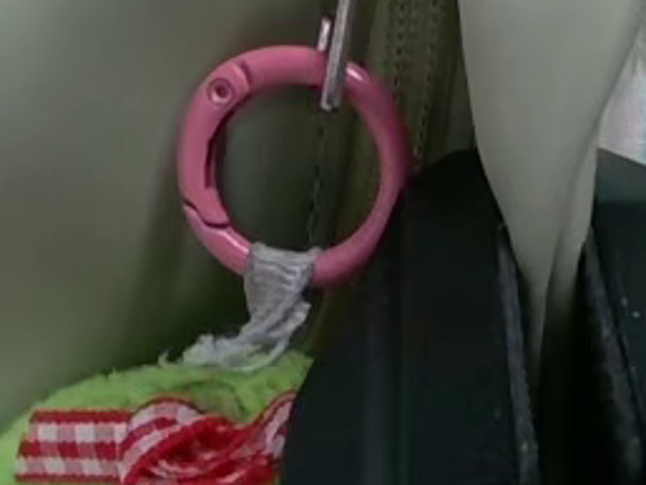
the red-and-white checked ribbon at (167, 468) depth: 9 cm
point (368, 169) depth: 10 cm
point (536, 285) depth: 7 cm
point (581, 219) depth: 7 cm
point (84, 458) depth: 10 cm
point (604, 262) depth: 7 cm
